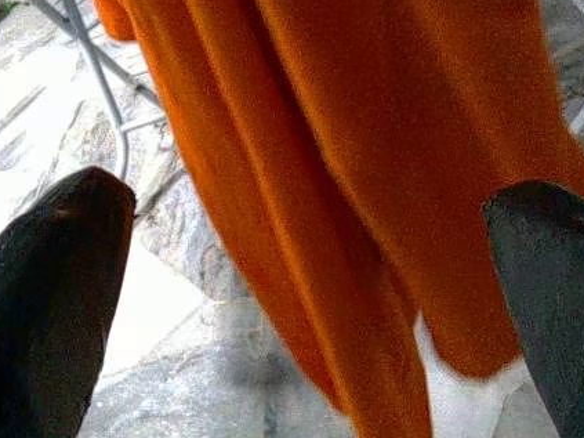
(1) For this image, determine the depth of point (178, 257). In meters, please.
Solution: 1.025
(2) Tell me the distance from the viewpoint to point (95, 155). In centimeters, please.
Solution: 132.2
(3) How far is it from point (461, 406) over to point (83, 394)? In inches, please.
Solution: 28.4
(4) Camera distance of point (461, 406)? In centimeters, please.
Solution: 72.6
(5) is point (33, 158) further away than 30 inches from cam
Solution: Yes
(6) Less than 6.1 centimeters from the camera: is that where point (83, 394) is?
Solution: No
